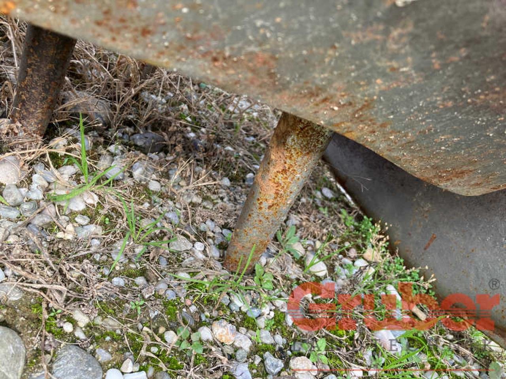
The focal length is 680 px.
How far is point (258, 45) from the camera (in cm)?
75.6
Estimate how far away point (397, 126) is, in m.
0.839
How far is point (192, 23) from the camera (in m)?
0.737
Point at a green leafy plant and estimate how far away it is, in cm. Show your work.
Position in the image: (85, 173)
Opposite edges: (80, 194), (82, 116)
Apparent size = sqrt((82 - 80)^2 + (194 - 116)^2) = 78 px
True size ≈ 12.4 cm
Depth = focal length * true size / apparent size = 680 * 12.4 / 78 = 108.1 cm
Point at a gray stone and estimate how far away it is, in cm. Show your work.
Position in the image: (148, 142)
Opposite edges: (130, 139), (164, 145)
Apparent size = sqrt((164 - 130)^2 + (145 - 139)^2) = 35 px
True size ≈ 6.5 cm
Depth = focal length * true size / apparent size = 680 * 6.5 / 35 = 126.3 cm
